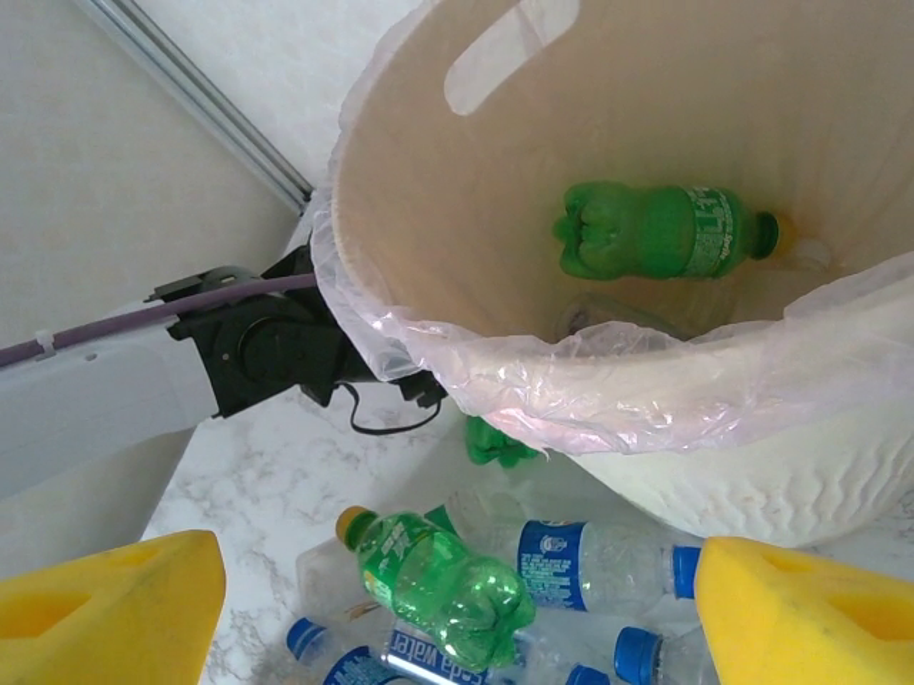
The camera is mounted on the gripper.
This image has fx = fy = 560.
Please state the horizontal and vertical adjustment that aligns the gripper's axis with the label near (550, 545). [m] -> Right by 0.058 m; down by 0.196 m.
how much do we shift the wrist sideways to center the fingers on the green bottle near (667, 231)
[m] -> Right by 0.124 m.
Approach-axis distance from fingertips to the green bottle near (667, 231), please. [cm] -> 26.9 cm.
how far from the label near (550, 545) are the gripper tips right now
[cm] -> 29.1 cm.
